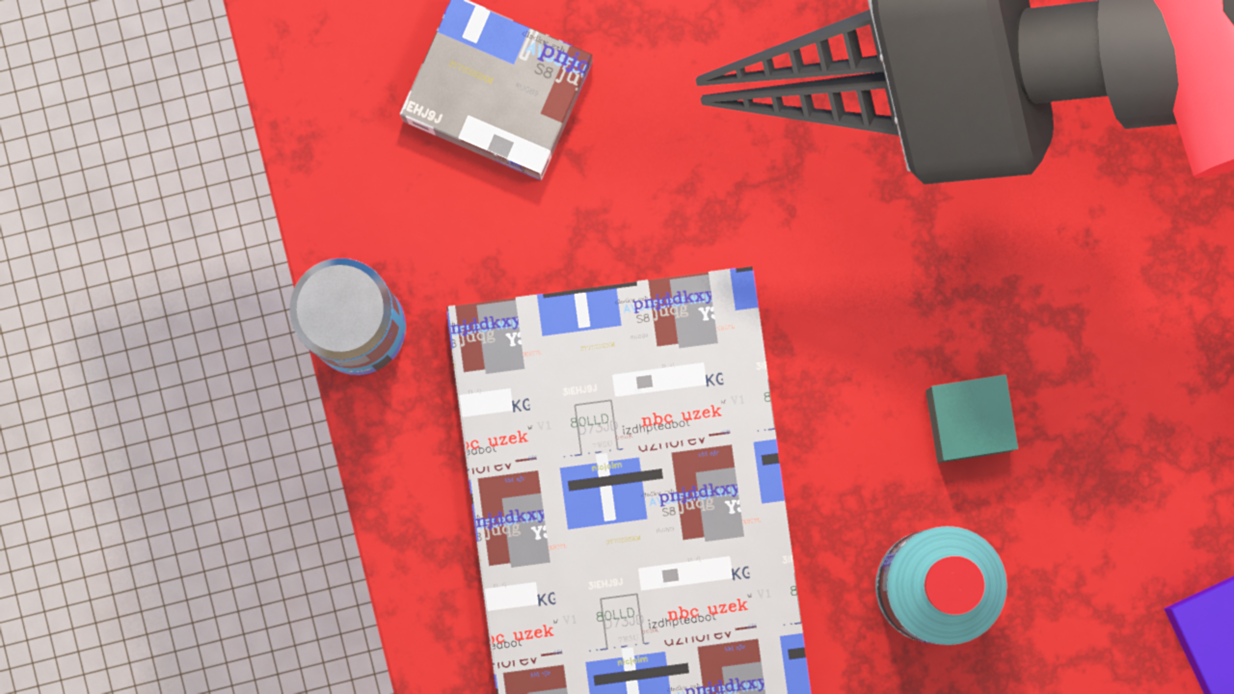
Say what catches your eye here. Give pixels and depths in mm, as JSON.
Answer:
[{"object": "can", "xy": [347, 316], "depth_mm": 1896}, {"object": "box", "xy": [496, 87], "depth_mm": 2008}]

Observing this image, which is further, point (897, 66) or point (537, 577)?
point (537, 577)

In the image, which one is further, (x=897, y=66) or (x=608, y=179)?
(x=608, y=179)

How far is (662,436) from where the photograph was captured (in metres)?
2.004

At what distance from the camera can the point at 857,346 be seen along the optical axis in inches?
79.88

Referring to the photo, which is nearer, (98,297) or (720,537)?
(720,537)

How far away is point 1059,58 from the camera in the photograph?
176.2 cm

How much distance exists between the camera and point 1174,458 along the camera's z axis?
79.70 inches

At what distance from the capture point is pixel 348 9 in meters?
2.042

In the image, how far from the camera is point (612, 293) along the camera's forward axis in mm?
2009

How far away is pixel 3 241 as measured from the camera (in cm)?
268.2

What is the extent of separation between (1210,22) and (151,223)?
1158 millimetres

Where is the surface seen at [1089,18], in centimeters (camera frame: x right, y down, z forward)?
(22.7, -15.8, 175.9)

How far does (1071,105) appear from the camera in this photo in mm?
2038

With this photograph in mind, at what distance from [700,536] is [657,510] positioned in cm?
2.8

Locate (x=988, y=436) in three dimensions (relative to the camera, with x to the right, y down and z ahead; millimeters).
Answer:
(201, 48, 1985)

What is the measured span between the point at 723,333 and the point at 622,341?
5.6 cm

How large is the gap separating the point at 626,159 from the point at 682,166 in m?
0.031
